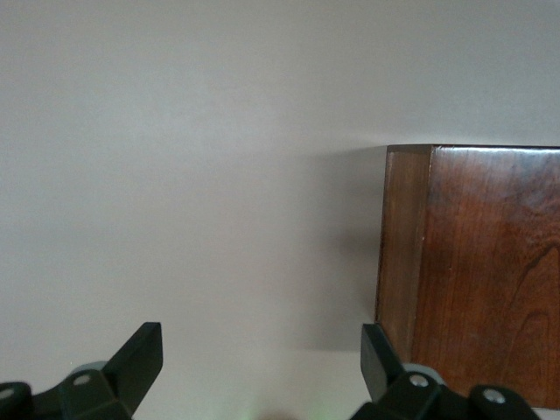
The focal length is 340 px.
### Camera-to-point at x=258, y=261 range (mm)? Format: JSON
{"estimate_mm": 652}

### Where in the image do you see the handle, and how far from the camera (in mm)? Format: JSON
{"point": null, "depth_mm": null}

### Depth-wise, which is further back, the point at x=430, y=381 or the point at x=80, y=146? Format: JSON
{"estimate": "point at x=80, y=146"}

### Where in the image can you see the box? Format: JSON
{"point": [472, 271]}

